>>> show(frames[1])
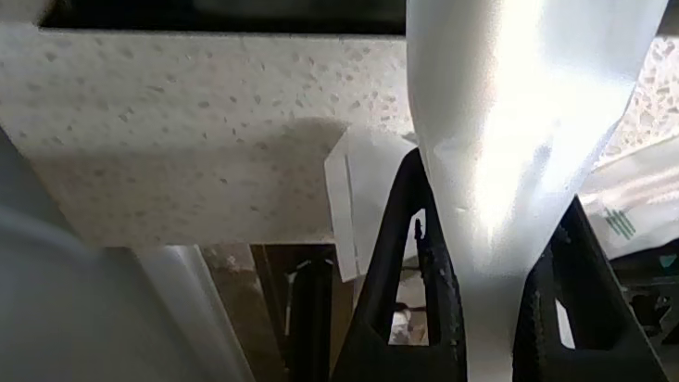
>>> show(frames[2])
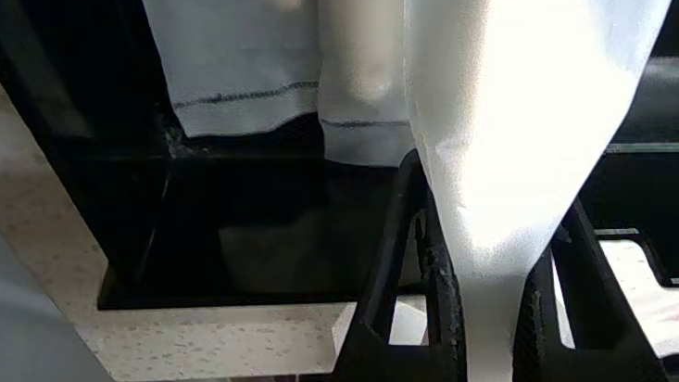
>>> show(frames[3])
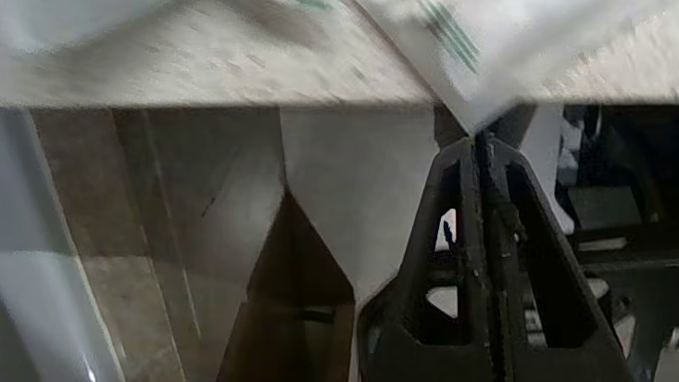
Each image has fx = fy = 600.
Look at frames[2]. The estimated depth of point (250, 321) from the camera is 10 inches.
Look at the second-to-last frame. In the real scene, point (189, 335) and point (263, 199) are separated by 5 inches, point to point.
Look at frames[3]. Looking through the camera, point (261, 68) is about 8 inches away.
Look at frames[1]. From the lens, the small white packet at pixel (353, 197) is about 8 inches away.
